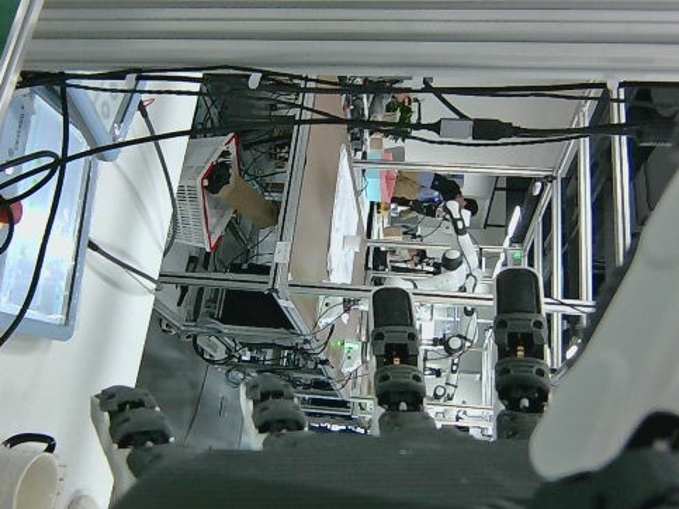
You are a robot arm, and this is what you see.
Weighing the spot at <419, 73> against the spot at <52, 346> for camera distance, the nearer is the spot at <419, 73>.
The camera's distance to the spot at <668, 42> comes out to 46.3 centimetres.
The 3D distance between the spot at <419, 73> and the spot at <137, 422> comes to 38.5 centimetres.
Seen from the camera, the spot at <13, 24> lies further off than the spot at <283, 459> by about 25.2 centimetres.
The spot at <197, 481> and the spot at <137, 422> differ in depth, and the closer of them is the spot at <197, 481>.
